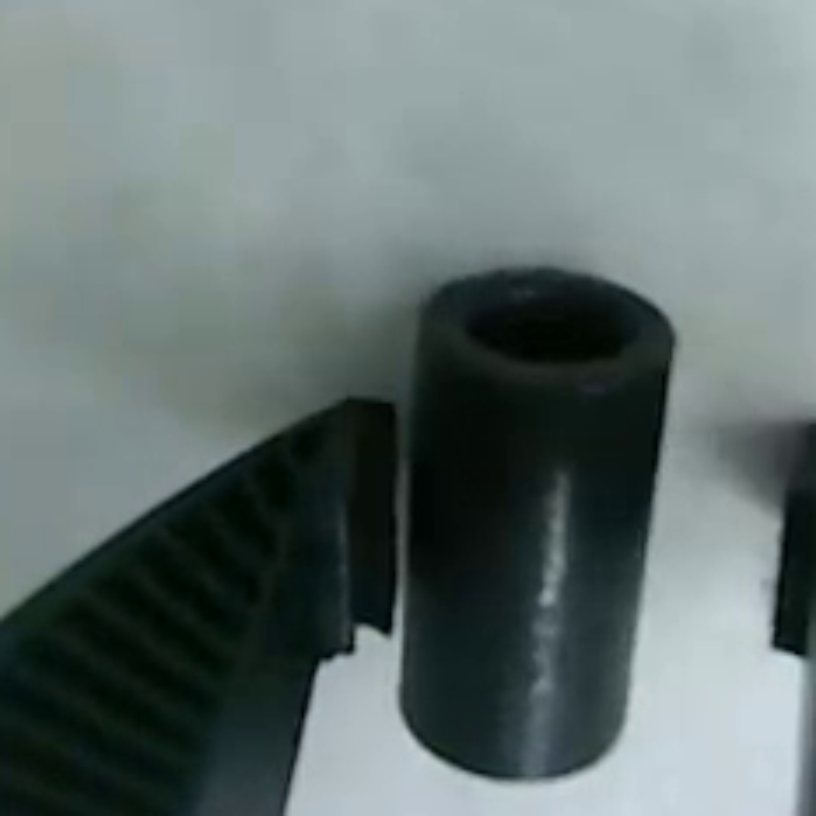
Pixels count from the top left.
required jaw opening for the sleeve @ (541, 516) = 19 mm
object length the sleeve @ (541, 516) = 43 mm
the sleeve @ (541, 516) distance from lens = 120 mm
